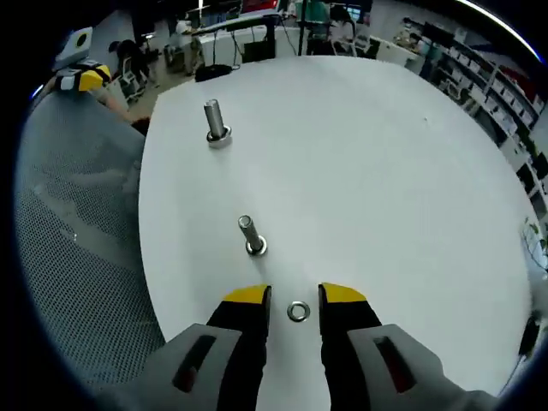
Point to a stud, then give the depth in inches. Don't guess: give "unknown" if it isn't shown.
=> x=250, y=235, 5.0 in
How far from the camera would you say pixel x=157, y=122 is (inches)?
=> 11.7
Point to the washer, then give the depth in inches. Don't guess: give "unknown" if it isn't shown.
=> x=298, y=312, 5.5 in
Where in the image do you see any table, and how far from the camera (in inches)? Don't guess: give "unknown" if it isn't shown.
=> x=385, y=171, 8.7 in
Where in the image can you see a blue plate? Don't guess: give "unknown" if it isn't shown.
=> unknown
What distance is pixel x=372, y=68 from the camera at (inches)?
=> 20.0
